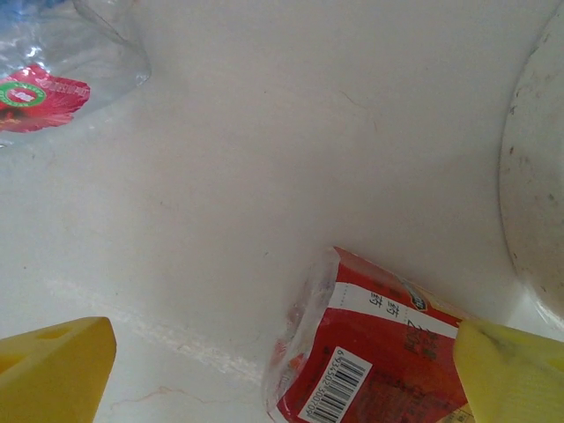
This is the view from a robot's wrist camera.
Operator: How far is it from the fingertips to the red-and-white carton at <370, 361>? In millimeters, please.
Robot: 26 millimeters, roughly.
